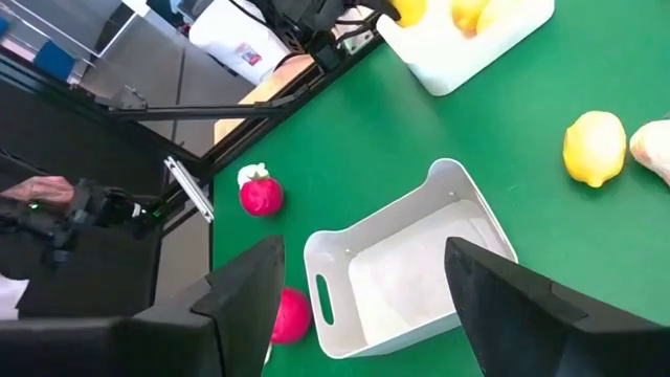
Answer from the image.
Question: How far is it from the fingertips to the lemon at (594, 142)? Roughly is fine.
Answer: about 29 cm

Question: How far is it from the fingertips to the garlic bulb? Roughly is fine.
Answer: about 30 cm

